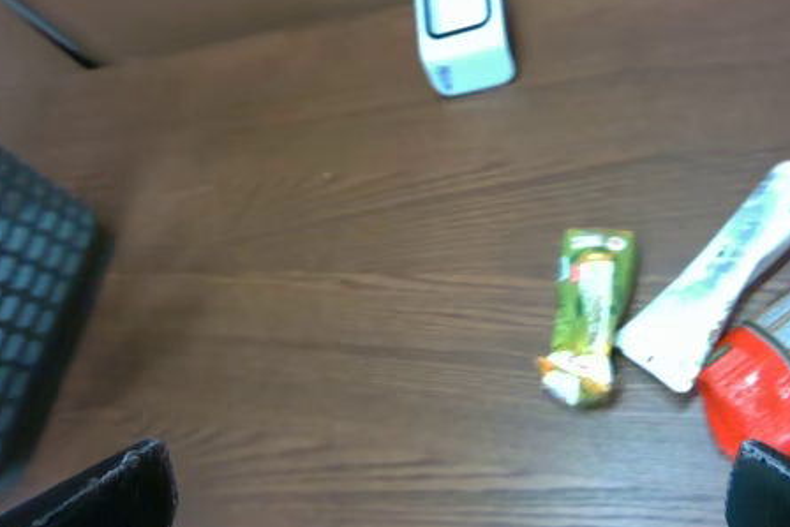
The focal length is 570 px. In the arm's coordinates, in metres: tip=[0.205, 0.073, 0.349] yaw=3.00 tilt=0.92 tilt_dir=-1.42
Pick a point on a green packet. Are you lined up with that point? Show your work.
Green packet: at (600, 252)
Where the gripper would land, going straight down: (628, 516)
Offset right in the image ~ 0.005 m (measured in the arm's xy plane; from this camera angle, the point appears left of the landing spot)
Offset up in the image ~ 0.186 m
Image right, in the arm's axes = (cos(yaw), sin(yaw)) = (cos(3.00), sin(3.00)) = (-0.990, 0.141)
Image up, in the arm's axes = (-sin(yaw), cos(yaw)) = (-0.141, -0.990)
Move = offset right * image right + offset up * image up = 0.005 * (-0.990, 0.141) + 0.186 * (-0.141, -0.990) = (-0.031, -0.183) m
New position = tip + move = (0.205, 0.073) + (-0.031, -0.183) = (0.174, -0.110) m
Distance to move = sqrt((-0.031)**2 + (-0.183)**2) = 0.186 m
Lined up (within 0.02 m)? 0.186 >= 0.02, so no
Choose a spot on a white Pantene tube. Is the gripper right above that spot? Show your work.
White Pantene tube: at (667, 337)
Where the gripper would land, going straight down: (628, 516)
Offset right in the image ~ 0.044 m
Offset up in the image ~ 0.117 m
Image right, in the arm's axes = (cos(yaw), sin(yaw)) = (cos(3.00), sin(3.00)) = (-0.990, 0.141)
Image up, in the arm's axes = (-sin(yaw), cos(yaw)) = (-0.141, -0.990)
Move = offset right * image right + offset up * image up = 0.044 * (-0.990, 0.141) + 0.117 * (-0.141, -0.990) = (-0.060, -0.110) m
New position = tip + move = (0.205, 0.073) + (-0.060, -0.110) = (0.145, -0.037) m
Distance to move = sqrt((-0.060)**2 + (-0.110)**2) = 0.125 m
Lined up (within 0.02 m)? 0.125 >= 0.02, so no
